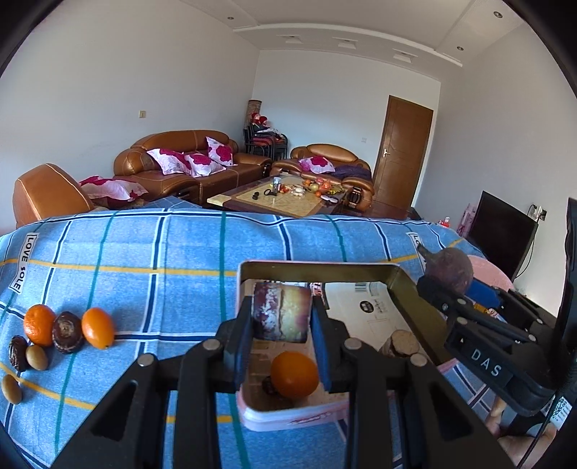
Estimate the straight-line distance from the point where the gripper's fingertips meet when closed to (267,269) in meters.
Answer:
0.104

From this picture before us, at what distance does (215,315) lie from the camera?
0.211 meters

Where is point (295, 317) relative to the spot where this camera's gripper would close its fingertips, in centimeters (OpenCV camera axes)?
(0.7, 0.0, -2.6)

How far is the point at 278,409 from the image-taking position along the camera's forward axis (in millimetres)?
135

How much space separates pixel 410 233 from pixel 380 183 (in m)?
4.042

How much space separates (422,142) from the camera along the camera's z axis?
10.542 feet

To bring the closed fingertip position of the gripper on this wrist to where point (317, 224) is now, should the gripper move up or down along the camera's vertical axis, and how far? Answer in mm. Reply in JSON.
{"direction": "up", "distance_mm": 65}

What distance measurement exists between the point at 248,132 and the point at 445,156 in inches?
134.81

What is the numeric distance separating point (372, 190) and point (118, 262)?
3.253m

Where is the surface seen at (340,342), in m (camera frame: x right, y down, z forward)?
(0.023, 0.038, 0.080)

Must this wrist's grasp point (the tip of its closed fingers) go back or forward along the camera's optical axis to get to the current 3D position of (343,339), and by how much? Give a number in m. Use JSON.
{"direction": "back", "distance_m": 0.049}

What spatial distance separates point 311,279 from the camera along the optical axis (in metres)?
0.253

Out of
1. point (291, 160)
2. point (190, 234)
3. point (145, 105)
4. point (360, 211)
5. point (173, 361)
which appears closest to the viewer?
point (173, 361)

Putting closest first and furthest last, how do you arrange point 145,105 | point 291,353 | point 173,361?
point 173,361 → point 291,353 → point 145,105

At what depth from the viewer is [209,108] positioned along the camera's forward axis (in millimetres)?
2828

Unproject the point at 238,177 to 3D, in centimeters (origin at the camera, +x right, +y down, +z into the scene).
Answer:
(-52.6, -83.7, 255.2)

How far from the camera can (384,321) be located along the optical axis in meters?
0.231

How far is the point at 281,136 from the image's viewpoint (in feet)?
12.195

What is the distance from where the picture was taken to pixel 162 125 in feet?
7.133

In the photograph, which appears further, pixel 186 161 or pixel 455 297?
pixel 186 161

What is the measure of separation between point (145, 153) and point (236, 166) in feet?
4.194

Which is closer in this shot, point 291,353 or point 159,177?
point 291,353

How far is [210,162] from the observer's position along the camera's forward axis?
7.468 ft

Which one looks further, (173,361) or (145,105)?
(145,105)

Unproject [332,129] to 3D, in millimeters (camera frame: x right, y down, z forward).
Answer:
(945, -2189, 3629)

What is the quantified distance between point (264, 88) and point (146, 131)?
8.924ft

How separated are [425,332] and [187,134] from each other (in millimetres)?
3033
